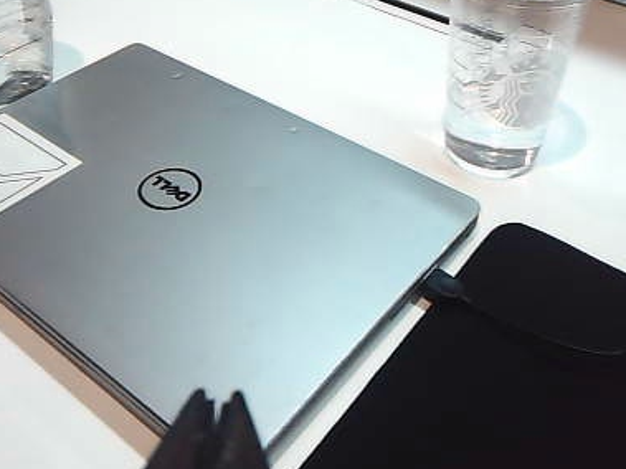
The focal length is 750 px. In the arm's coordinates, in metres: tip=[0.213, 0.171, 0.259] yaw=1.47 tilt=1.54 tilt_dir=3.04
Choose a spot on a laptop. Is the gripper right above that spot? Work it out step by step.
Laptop: at (189, 233)
Spot straight below the gripper: below the image
Gap right in the image ~ -0.053 m
Gap up in the image ~ 0.277 m
Image right, in the arm's axes = (cos(yaw), sin(yaw)) = (cos(1.47), sin(1.47)) = (0.101, 0.995)
Image up, in the arm's axes = (-sin(yaw), cos(yaw)) = (-0.995, 0.101)
Move = gap right * image right + gap up * image up = -0.053 * (0.101, 0.995) + 0.277 * (-0.995, 0.101) = (-0.281, -0.025) m
Target = tip + move = (0.213, 0.171) + (-0.281, -0.025) = (-0.068, 0.146) m
Distance to move = sqrt((-0.281)**2 + (-0.025)**2) = 0.282 m
Lined up (within 0.02 m)? 0.282 >= 0.02, so no
